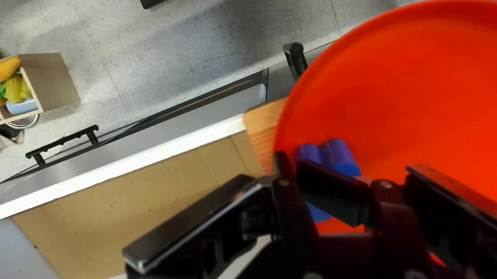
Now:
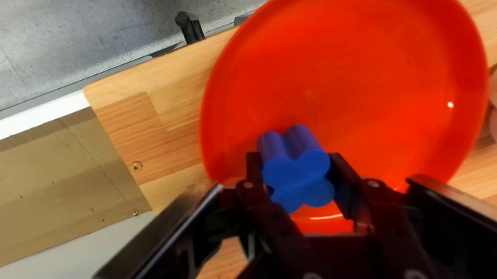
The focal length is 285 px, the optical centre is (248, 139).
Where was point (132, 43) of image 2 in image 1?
[219, 71]
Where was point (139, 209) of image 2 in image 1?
hidden
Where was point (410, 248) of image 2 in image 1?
on the gripper
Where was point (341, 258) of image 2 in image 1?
on the gripper
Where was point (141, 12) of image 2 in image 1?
[228, 43]
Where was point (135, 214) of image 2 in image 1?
hidden
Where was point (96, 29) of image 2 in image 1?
[188, 60]
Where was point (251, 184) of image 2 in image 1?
on the gripper
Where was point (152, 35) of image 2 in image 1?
[237, 63]
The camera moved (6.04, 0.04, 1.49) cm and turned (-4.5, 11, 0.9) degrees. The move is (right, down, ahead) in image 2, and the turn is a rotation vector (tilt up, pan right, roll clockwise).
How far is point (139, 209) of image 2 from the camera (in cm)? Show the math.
Same point in image 1: hidden, so can't triangulate
Depth by eye ≈ 33.4 cm
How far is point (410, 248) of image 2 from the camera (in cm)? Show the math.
Same point in image 1: it moves with the camera, so can't triangulate
Depth by eye ≈ 7.9 cm
